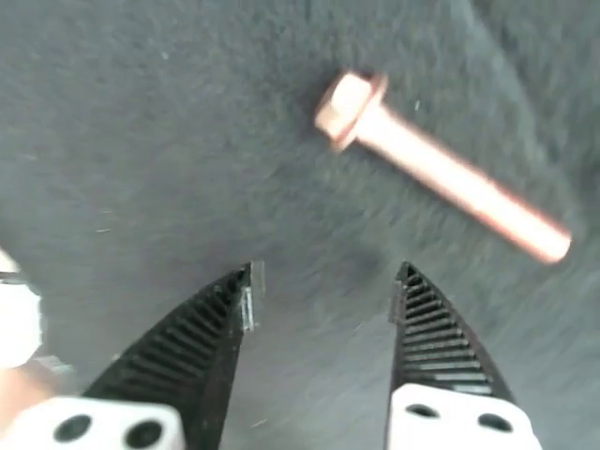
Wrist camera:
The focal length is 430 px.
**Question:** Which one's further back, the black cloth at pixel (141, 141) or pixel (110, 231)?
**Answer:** Pixel (110, 231)

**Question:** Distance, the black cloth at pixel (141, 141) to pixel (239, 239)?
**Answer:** 45 mm

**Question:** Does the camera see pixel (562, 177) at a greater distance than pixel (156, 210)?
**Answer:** Nope

